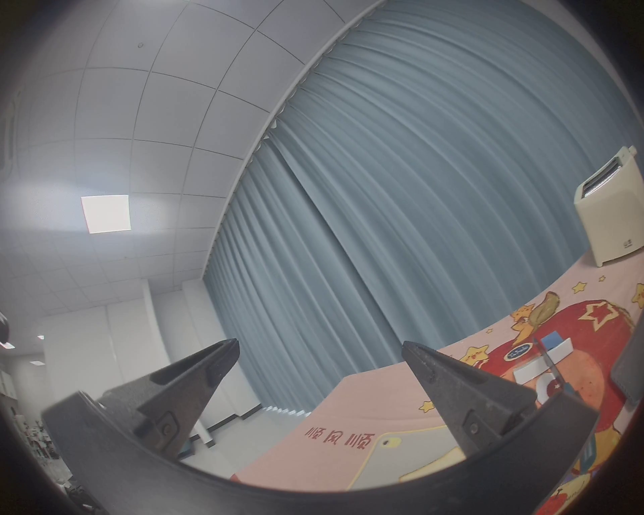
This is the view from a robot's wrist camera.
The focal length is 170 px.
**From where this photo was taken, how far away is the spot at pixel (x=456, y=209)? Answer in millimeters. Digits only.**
734

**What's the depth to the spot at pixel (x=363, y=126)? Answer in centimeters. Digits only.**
95.9

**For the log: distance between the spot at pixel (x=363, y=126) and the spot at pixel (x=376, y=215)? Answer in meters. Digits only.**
0.608

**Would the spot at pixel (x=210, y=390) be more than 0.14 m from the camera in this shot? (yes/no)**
No.

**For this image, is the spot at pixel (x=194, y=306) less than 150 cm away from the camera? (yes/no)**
No.

